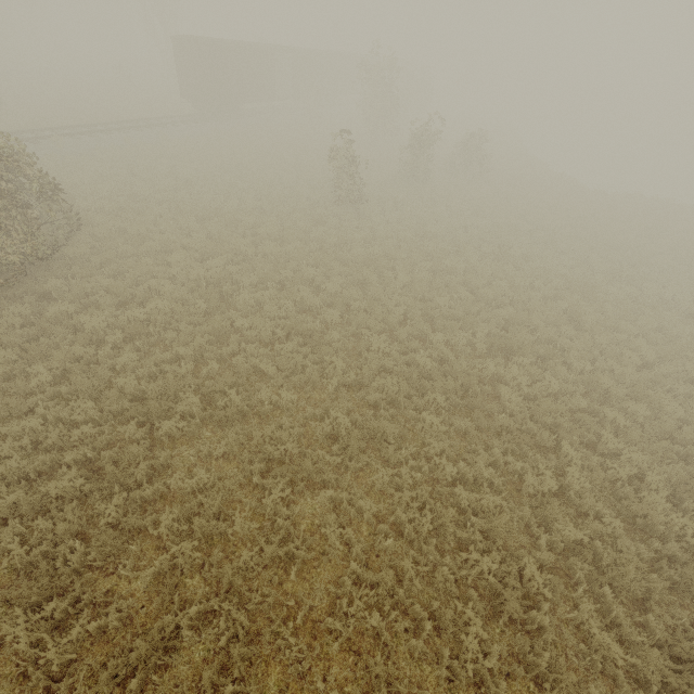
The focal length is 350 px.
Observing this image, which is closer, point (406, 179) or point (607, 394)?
point (607, 394)

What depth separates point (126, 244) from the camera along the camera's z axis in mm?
12422

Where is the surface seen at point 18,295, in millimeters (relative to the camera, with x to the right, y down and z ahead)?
(-9593, -1506, 10148)

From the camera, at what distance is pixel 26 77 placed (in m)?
34.2

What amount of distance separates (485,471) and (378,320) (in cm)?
539

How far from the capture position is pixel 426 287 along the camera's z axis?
13000 mm

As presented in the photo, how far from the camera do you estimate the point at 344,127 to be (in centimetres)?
3475

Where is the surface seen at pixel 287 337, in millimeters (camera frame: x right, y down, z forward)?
(-1756, -274, 10312)

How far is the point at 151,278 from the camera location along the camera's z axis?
11.6 meters

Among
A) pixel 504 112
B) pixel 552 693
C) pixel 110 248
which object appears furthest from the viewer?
pixel 504 112

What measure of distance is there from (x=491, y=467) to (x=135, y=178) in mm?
20250

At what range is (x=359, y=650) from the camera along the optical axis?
5203mm

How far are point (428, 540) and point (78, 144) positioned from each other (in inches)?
1031

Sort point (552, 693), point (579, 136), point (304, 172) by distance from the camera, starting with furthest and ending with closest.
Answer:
point (579, 136)
point (304, 172)
point (552, 693)

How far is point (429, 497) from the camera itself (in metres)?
7.14

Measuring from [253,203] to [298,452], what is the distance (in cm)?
1321

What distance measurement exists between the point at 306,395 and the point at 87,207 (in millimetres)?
13559

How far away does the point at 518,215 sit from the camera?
19656 millimetres

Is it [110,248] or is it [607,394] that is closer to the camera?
[607,394]

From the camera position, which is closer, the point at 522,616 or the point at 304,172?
the point at 522,616
